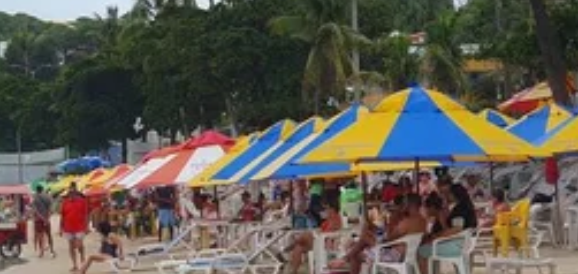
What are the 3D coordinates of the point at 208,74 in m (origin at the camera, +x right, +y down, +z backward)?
(-2.71, -2.09, -53.07)

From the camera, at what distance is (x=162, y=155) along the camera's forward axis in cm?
2957

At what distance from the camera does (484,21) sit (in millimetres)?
63215

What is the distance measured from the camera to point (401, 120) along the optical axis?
15.9m

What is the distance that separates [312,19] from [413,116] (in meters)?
32.3

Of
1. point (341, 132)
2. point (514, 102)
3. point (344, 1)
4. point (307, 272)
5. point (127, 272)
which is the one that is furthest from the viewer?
point (344, 1)

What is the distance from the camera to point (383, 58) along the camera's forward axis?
169ft

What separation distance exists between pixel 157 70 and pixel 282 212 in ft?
107

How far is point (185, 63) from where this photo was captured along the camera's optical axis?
54.0m

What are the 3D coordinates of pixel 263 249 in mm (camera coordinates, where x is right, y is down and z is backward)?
(-316, 1401, -19636)

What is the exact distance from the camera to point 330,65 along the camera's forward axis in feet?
155

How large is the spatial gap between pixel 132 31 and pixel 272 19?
20.4 meters

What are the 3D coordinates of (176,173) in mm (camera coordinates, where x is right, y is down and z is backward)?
(-1801, 590, -25163)

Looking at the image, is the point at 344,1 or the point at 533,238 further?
the point at 344,1

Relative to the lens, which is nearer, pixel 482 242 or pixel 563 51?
pixel 482 242

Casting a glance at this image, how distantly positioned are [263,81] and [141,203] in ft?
29.5

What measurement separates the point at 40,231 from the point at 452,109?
1914 centimetres

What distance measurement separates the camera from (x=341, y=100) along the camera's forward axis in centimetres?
4897

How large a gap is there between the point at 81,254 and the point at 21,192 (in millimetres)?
28821

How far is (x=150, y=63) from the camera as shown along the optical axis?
59376 mm

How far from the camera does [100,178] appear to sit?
128ft

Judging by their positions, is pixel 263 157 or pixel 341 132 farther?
pixel 263 157

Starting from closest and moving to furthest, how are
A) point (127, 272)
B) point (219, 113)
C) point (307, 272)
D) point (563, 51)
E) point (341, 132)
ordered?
point (341, 132) → point (307, 272) → point (127, 272) → point (563, 51) → point (219, 113)
